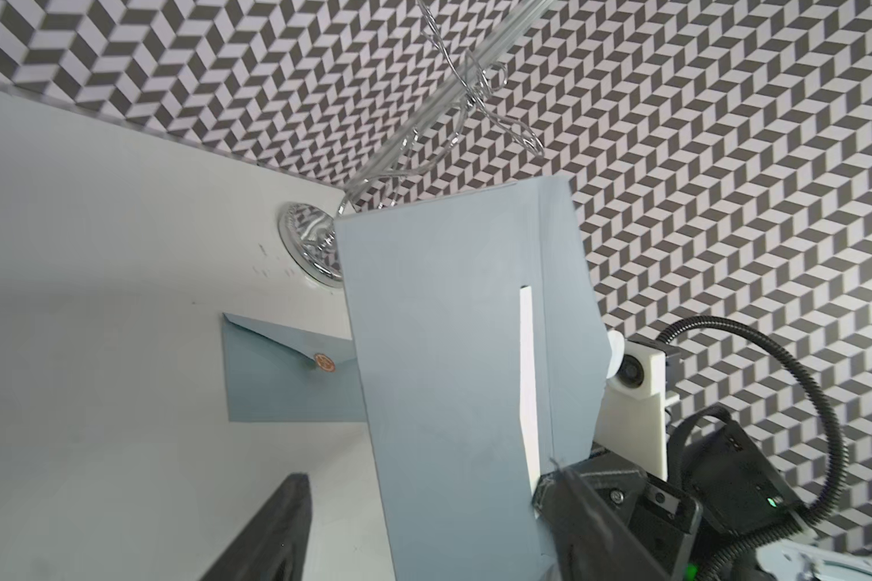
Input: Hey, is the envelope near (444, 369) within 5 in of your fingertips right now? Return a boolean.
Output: True
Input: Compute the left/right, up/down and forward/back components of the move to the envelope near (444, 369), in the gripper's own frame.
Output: 0.5 in right, 1.1 in down, 2.7 in forward
